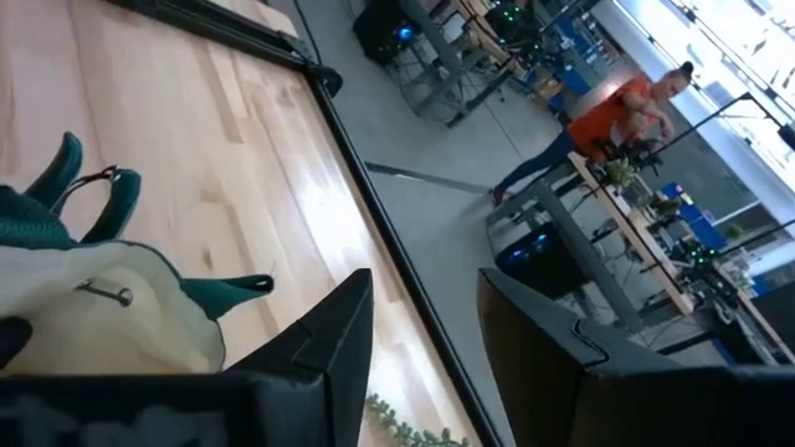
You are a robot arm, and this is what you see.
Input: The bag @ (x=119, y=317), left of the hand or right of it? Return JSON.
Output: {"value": "left"}
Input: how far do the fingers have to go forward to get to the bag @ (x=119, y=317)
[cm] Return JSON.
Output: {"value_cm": 9.1}
